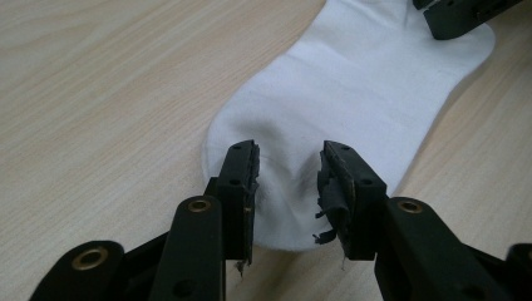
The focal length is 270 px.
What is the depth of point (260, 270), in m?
0.11
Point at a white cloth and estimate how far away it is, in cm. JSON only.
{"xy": [353, 90], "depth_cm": 13.4}
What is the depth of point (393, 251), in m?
0.06
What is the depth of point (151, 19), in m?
0.16
